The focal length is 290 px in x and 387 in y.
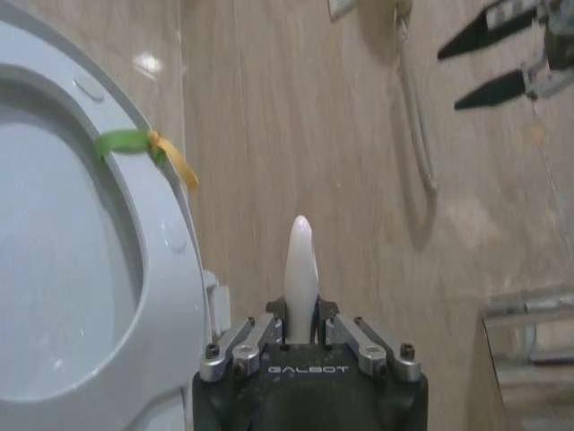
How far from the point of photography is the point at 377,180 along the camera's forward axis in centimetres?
61.7

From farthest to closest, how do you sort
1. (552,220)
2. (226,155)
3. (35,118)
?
(226,155) → (552,220) → (35,118)

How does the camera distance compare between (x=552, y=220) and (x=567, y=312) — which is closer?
(x=567, y=312)

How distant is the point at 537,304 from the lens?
0.375 meters

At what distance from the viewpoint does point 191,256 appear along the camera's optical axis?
0.438m

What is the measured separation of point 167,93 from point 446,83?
0.796 m

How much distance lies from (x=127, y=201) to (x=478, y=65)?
623 mm

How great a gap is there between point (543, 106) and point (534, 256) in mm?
189

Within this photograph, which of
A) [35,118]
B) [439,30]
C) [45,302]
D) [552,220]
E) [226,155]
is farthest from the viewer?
[226,155]

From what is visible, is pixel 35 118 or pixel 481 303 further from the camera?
pixel 481 303

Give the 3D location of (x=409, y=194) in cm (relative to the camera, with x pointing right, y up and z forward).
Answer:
(24.2, 3.5, 57.9)

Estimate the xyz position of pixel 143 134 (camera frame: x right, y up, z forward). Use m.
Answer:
(-0.228, 0.097, 0.451)

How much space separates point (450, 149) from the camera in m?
0.546

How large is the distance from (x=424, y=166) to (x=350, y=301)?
0.256m

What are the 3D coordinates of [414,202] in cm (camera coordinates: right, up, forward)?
(25.0, 2.2, 57.3)

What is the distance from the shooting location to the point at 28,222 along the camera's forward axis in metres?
0.344

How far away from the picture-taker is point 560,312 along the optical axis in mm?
360

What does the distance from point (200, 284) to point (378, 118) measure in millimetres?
448

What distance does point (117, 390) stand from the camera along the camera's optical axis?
327mm

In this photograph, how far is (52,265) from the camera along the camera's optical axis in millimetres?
348

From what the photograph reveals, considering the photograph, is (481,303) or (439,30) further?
(439,30)

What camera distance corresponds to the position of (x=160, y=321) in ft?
1.245

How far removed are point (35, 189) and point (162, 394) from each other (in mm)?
252
